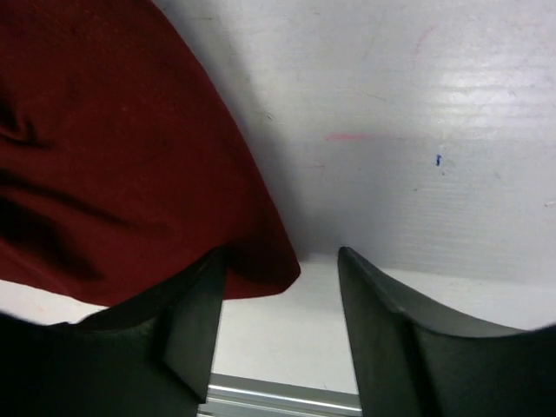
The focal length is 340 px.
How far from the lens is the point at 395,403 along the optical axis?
77 millimetres

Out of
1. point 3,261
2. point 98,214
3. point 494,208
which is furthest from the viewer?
point 3,261

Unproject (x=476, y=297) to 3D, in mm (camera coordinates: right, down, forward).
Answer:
(85, 37, 150)

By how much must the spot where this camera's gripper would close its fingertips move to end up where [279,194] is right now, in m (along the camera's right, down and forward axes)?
(-0.001, -0.026, -0.011)

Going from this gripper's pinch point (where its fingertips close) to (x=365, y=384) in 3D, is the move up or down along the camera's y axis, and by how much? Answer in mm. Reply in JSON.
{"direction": "down", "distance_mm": 34}

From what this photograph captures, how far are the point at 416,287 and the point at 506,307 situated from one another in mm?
40

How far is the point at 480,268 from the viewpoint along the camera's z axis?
14.0 centimetres

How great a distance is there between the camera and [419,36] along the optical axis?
9.8 centimetres

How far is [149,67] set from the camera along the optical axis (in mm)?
115

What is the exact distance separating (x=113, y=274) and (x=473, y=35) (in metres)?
0.189

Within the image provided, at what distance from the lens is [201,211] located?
0.148 metres

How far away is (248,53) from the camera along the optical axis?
0.360 ft

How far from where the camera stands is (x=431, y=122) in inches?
4.38

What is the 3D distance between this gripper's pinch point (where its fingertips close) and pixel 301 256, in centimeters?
1.1

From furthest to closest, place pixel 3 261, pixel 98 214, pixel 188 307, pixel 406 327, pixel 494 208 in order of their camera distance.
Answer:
1. pixel 3 261
2. pixel 98 214
3. pixel 494 208
4. pixel 188 307
5. pixel 406 327

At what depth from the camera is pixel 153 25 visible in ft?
0.349

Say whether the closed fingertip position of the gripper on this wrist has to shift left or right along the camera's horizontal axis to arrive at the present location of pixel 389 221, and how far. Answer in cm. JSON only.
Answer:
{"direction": "right", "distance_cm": 4.3}

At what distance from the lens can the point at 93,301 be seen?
19.7 cm

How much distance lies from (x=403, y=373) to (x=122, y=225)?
13.7cm

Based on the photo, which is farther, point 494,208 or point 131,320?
point 494,208

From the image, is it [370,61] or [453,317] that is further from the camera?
[370,61]

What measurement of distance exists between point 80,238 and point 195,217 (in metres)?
0.067

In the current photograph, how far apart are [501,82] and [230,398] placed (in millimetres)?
249

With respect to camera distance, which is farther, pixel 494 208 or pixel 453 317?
pixel 494 208

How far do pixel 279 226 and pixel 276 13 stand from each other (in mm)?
77

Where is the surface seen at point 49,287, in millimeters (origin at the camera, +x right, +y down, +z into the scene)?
(-138, 43, 198)

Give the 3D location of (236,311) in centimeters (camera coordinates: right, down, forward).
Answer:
(-2.7, 5.4, 18.9)
